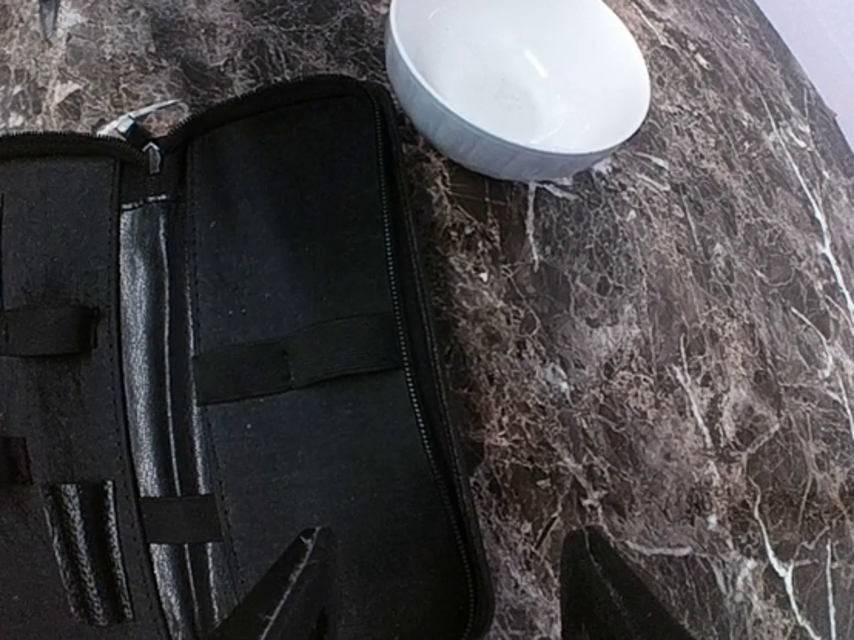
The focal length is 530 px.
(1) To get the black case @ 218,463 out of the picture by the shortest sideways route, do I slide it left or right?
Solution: Left.
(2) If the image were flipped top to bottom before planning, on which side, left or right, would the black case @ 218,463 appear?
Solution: Left.
